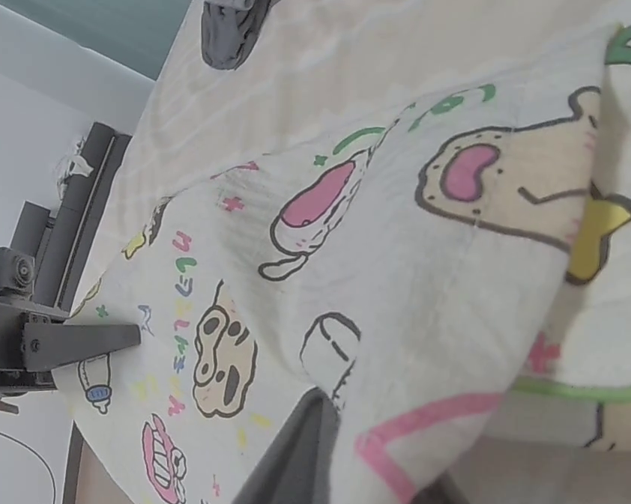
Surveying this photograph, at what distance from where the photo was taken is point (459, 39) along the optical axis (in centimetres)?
15.8

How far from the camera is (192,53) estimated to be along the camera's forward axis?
0.754m

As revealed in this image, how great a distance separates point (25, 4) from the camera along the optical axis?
174.1cm

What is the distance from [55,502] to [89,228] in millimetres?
1788

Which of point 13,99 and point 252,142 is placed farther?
point 13,99

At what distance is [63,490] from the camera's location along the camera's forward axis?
210.2 cm

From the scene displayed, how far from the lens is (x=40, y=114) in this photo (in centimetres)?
203.8

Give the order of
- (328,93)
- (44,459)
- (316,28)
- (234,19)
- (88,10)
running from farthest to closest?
(44,459) → (88,10) → (234,19) → (316,28) → (328,93)

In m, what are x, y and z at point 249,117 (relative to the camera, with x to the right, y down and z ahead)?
(-0.062, -0.122, 0.343)

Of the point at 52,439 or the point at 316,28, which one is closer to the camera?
the point at 316,28

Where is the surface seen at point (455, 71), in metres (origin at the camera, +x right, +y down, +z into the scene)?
(0.063, -0.080, 0.156)

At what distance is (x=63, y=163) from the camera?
215.1 cm

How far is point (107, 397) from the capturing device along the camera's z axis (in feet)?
0.706

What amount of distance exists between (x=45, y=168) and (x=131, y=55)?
0.905 meters

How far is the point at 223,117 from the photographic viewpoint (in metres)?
0.407

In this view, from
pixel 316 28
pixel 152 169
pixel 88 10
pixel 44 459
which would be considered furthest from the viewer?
pixel 44 459

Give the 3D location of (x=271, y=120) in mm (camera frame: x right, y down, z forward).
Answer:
(-36, -105, 301)

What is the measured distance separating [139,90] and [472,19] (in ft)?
8.947

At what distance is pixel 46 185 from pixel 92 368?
2.507m

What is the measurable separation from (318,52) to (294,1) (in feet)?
0.462

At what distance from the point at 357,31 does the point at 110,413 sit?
0.946 ft

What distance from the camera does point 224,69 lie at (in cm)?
44.9

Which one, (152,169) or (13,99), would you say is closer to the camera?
(152,169)
